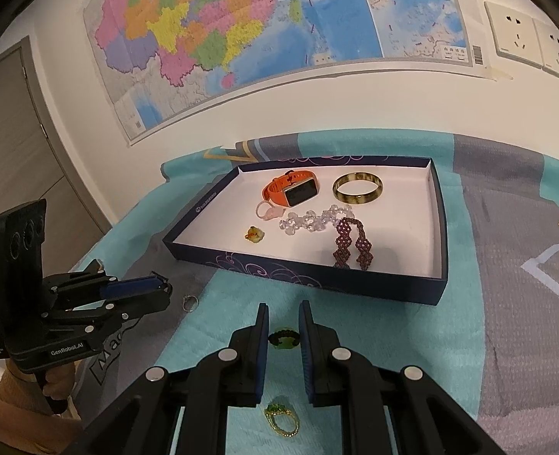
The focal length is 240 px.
The green stone seen at (282,421) is at a depth of 4.4 inches.
The point at (466,214) is at a depth of 7.6 inches.
The point at (156,298) is at a depth of 6.3 inches.
The point at (396,355) is at a depth of 4.9 inches.
The point at (262,365) is at a depth of 3.0 inches.
The point at (339,246) is at a depth of 8.4 inches.
